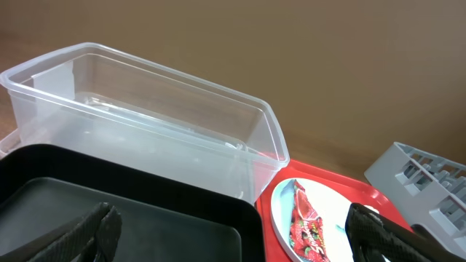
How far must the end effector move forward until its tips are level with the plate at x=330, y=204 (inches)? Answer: Around 9.2 in forward.
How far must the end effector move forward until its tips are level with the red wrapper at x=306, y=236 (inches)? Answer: Around 5.9 in forward.
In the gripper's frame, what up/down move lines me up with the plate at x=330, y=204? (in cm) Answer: You'd move 21.3 cm down.
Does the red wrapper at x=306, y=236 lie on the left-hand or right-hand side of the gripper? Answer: It's right for the red wrapper at x=306, y=236.
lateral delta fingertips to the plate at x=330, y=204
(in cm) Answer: It comes to 16.5 cm right.
